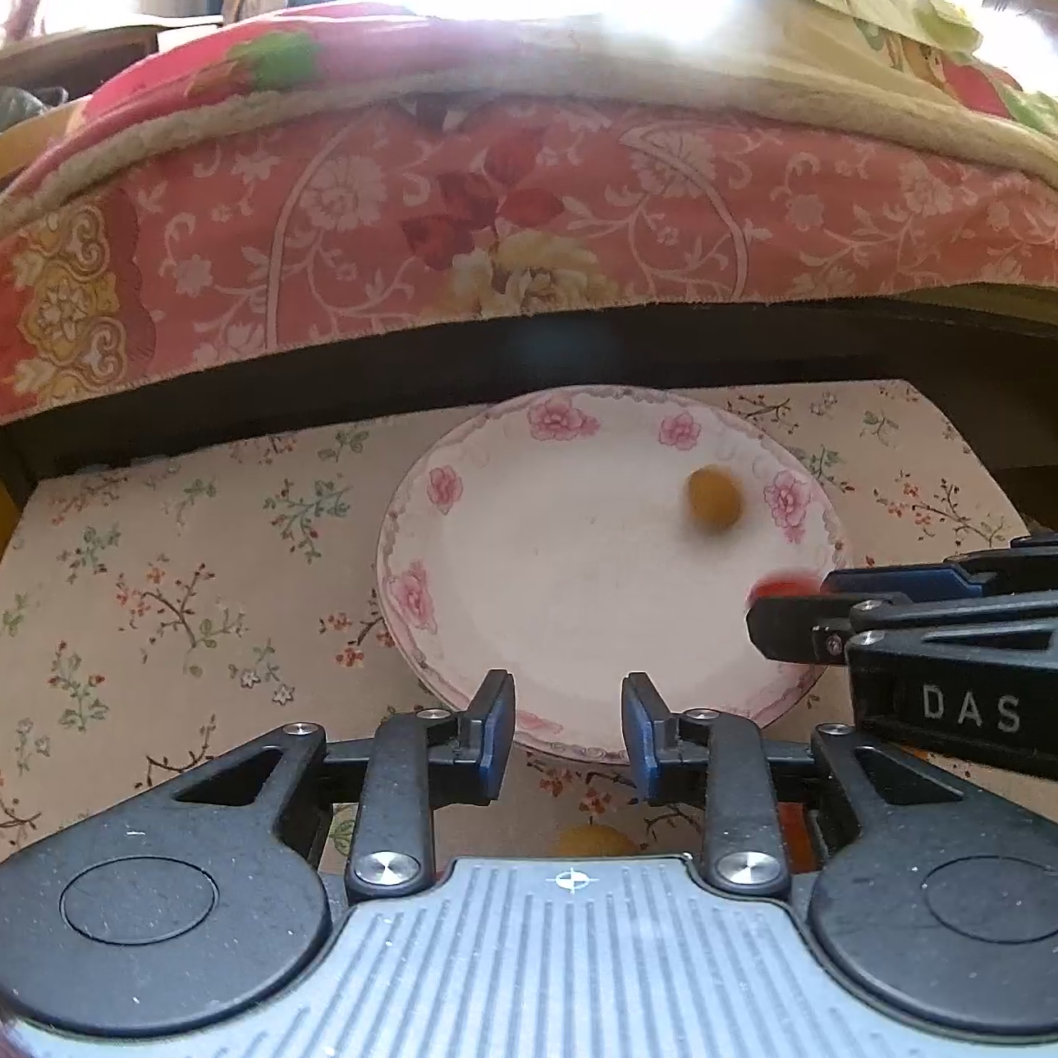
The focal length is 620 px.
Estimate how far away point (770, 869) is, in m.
0.061
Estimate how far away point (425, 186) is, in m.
0.252
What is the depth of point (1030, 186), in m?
0.284
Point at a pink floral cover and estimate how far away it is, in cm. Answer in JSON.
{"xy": [429, 211], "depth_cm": 25.9}
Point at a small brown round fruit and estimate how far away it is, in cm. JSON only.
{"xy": [712, 489], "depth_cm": 25.7}
